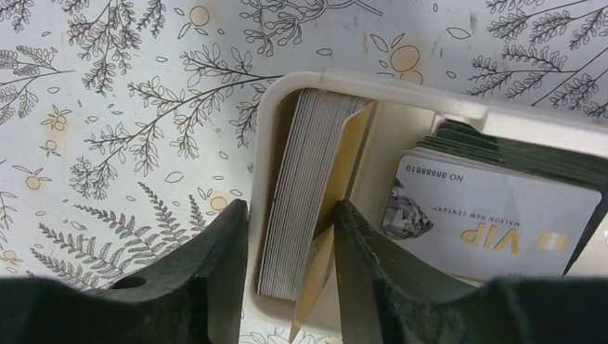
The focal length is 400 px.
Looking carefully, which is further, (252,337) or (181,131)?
(252,337)

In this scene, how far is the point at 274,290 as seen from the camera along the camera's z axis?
5.88 inches

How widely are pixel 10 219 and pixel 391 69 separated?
0.746 feet

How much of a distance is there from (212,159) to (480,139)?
0.124 metres

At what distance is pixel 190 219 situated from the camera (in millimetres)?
217

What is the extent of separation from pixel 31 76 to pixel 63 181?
57 millimetres

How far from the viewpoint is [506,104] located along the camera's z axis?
13.7 centimetres

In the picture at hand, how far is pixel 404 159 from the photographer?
0.143 meters

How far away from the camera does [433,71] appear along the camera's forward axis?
0.583ft

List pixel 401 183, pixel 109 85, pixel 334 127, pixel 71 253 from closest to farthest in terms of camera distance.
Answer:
1. pixel 334 127
2. pixel 401 183
3. pixel 109 85
4. pixel 71 253

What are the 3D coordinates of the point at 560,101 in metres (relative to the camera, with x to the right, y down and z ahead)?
(0.113, -0.031, 0.178)

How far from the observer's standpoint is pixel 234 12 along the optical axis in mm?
176

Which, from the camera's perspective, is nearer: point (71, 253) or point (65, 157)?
point (65, 157)

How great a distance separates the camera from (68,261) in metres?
0.235

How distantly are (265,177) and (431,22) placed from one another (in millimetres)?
102

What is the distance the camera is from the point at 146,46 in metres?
0.185

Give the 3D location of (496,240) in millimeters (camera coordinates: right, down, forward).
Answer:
(75, 27, 158)

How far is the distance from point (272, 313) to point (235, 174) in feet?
0.254

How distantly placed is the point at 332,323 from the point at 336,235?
0.049m

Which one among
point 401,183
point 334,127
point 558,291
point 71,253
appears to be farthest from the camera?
point 71,253

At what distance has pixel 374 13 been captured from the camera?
171 mm

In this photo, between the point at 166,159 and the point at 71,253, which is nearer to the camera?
the point at 166,159

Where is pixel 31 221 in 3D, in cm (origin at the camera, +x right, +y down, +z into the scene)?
(-15.8, 2.8, 22.7)
